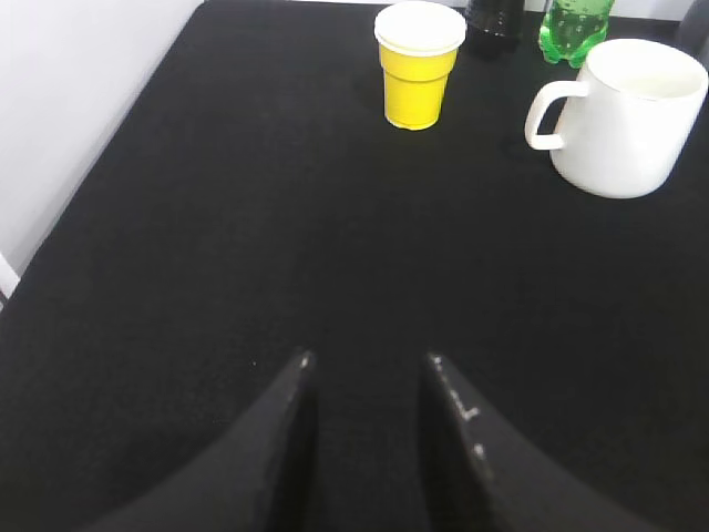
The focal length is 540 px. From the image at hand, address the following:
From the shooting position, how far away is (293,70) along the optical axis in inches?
20.90

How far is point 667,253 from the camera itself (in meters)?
0.375

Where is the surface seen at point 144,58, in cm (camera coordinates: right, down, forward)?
(-20.8, -18.8, 54.4)

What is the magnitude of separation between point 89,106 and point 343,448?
0.372 m

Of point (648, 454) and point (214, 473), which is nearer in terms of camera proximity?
point (214, 473)

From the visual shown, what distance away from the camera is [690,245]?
0.379m

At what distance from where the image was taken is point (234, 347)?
0.322m

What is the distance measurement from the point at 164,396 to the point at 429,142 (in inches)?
11.21

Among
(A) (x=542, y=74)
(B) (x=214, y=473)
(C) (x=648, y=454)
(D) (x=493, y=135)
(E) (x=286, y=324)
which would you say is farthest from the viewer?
(A) (x=542, y=74)

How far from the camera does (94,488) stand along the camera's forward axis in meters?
0.269

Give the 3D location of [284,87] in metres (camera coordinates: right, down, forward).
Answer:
(-0.066, -0.150, 0.511)

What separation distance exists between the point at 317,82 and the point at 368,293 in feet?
0.832

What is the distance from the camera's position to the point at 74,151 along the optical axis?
0.465 m

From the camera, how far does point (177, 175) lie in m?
0.425

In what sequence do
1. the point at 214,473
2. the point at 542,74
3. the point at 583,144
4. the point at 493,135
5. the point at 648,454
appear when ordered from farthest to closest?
1. the point at 542,74
2. the point at 493,135
3. the point at 583,144
4. the point at 648,454
5. the point at 214,473

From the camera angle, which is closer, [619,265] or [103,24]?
[619,265]

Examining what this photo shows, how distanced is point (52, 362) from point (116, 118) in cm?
27.4

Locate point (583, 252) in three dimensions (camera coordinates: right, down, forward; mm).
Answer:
(156, 3, 375)

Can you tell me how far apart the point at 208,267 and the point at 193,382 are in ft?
0.277

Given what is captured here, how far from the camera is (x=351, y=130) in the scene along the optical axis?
0.466 metres

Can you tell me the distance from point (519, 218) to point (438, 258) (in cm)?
7.4

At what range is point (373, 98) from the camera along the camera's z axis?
50.0 centimetres

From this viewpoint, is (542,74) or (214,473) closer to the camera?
(214,473)
